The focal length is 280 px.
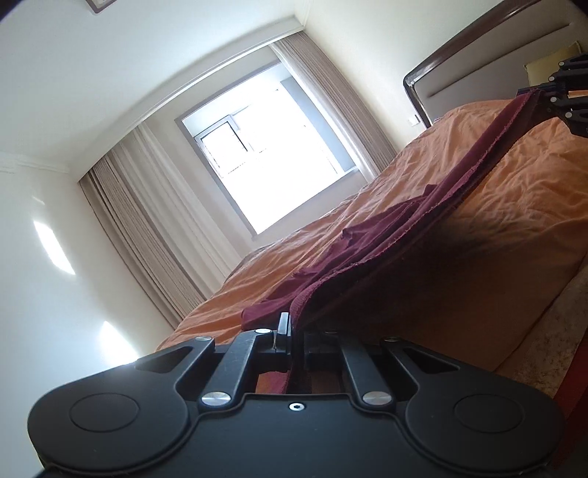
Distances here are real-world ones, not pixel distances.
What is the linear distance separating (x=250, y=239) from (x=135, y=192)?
145.7 centimetres

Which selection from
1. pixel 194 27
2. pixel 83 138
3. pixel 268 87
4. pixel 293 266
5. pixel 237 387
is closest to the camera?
pixel 237 387

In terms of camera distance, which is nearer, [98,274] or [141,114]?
[98,274]

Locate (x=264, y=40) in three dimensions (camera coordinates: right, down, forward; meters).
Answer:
(-0.380, -2.413, 2.410)

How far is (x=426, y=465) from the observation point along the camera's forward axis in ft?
0.121

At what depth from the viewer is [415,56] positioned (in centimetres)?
156.8

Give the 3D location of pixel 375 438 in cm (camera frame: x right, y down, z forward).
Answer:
(1.6, 3.9, 4.7)

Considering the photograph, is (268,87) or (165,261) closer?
(165,261)

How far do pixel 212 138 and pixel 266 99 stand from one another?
36.66 inches

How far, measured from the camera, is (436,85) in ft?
4.928

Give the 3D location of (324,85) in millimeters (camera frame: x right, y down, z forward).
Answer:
(302, -1930, 2725)

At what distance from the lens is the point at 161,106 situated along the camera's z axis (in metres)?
2.434

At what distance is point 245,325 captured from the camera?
0.467 m

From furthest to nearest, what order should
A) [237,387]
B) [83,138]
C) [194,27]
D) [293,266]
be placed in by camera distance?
1. [83,138]
2. [194,27]
3. [293,266]
4. [237,387]

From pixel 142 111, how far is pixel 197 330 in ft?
9.305

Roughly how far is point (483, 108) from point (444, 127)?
201 mm

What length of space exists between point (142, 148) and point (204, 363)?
329.0 centimetres

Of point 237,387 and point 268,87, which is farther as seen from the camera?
point 268,87

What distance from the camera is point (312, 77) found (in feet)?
8.862

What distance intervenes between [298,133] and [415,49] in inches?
85.86

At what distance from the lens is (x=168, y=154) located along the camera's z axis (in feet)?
8.968

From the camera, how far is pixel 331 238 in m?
0.778

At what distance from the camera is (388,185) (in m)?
0.935
